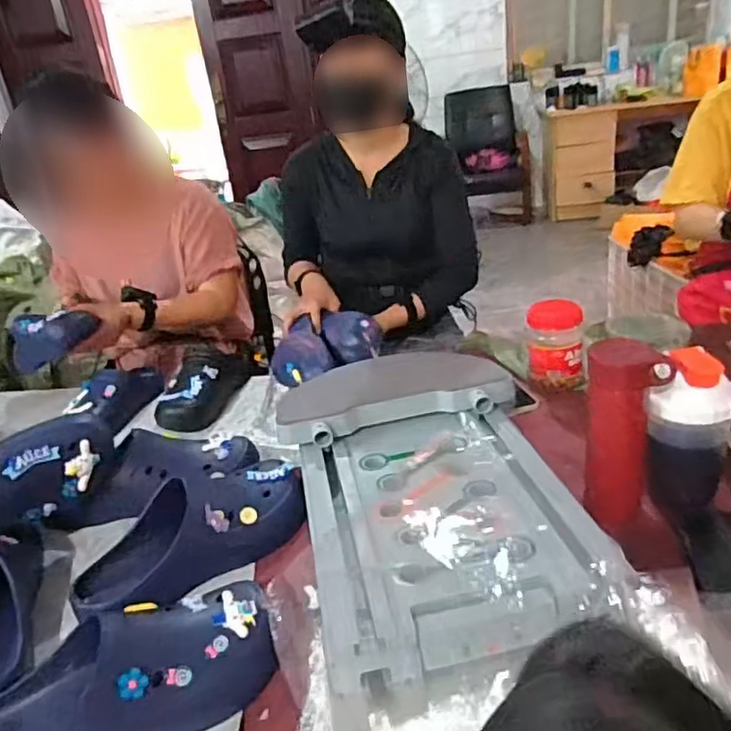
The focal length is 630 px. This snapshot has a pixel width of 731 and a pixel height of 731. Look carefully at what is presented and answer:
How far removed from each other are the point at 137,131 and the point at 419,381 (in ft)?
2.891

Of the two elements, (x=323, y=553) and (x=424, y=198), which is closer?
(x=323, y=553)

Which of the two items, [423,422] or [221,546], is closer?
[221,546]

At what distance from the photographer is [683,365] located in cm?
69.9

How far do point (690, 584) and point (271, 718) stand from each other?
440mm

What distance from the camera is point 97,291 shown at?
146.2 centimetres

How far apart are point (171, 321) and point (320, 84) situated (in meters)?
0.603

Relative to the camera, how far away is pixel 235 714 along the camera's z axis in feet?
1.914

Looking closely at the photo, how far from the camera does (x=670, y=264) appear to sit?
8.699ft

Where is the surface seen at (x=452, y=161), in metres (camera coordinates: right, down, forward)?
(0.193, -0.455, 1.405)

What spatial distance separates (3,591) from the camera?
2.288 feet

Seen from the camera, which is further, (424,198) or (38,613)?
(424,198)

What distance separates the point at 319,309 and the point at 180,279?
1.323 feet

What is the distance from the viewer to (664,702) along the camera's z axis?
0.814 ft

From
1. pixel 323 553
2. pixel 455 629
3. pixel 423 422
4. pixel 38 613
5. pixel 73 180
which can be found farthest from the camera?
pixel 73 180

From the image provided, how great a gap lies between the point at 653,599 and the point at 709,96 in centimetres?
121.4

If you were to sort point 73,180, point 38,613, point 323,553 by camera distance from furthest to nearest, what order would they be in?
point 73,180 → point 38,613 → point 323,553

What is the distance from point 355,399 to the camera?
3.009 ft

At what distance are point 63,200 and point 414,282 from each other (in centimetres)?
80.7

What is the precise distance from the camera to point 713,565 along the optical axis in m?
0.773

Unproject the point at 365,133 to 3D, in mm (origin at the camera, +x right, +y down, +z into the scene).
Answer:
(1, -500, 1357)

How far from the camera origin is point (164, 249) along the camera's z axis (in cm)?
146.8

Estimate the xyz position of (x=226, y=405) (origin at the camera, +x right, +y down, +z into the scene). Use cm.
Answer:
(-27.4, 7.9, 124.4)
